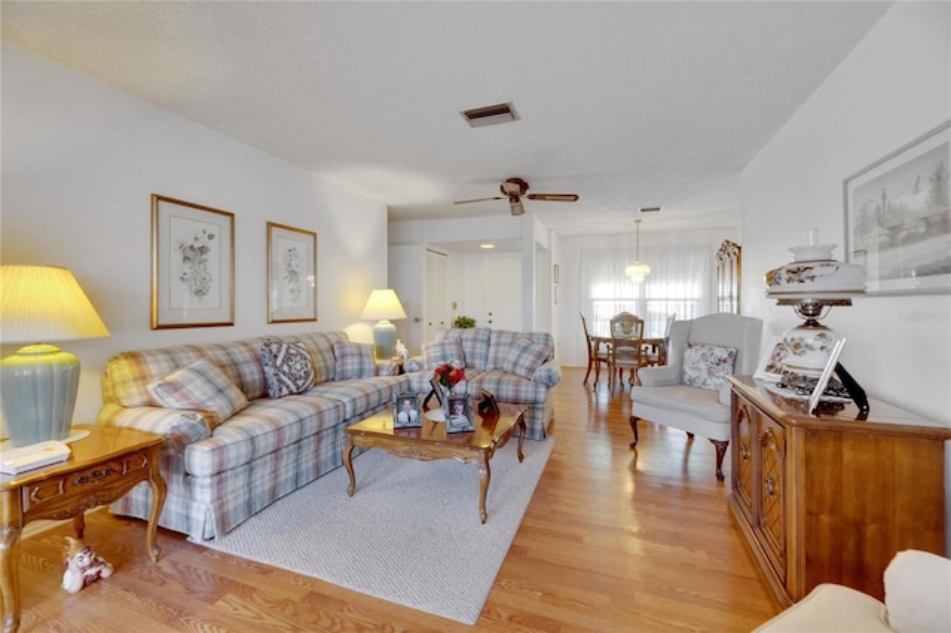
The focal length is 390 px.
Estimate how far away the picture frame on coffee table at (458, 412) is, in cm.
239.8
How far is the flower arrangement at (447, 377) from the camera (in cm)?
252.7
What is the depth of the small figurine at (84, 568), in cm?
169.2
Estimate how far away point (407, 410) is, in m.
2.44
